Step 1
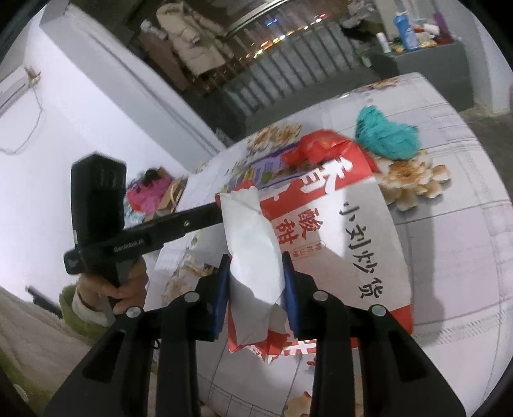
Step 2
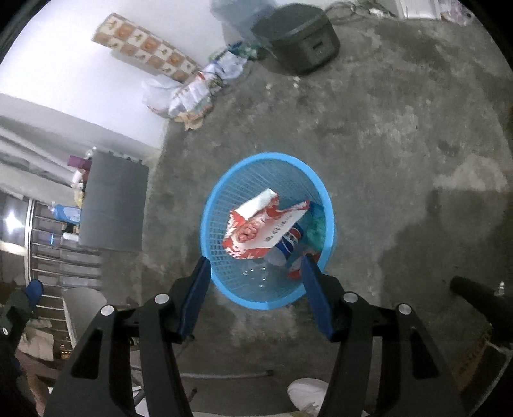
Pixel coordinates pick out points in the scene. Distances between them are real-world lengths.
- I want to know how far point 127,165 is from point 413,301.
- 1.423 metres
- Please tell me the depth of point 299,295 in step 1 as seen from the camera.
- 0.078 metres
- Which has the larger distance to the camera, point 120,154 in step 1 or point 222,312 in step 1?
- point 120,154 in step 1
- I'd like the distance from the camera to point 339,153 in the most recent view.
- 0.437 metres
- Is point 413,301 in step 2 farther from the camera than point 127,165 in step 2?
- no
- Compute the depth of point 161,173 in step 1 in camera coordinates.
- 1.307 metres
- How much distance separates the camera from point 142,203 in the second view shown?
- 1.060 metres
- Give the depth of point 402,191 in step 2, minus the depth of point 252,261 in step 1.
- 0.237 metres
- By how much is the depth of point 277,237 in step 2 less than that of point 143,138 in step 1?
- 0.782 metres
